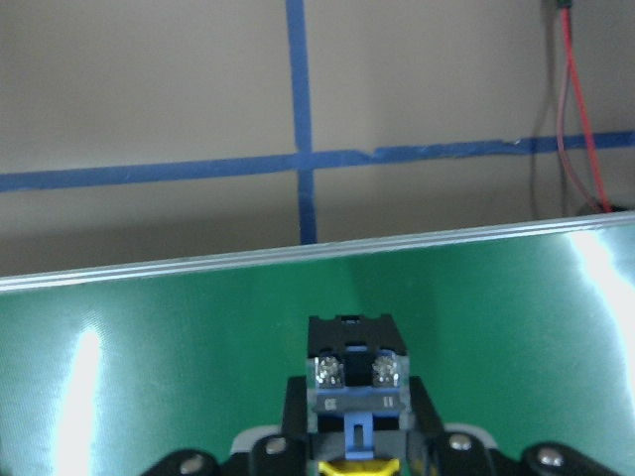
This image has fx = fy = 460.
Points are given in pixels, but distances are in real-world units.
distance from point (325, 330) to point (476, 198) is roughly 17 cm
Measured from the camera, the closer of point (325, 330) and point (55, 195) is point (325, 330).
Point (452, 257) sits 22 cm from the camera.
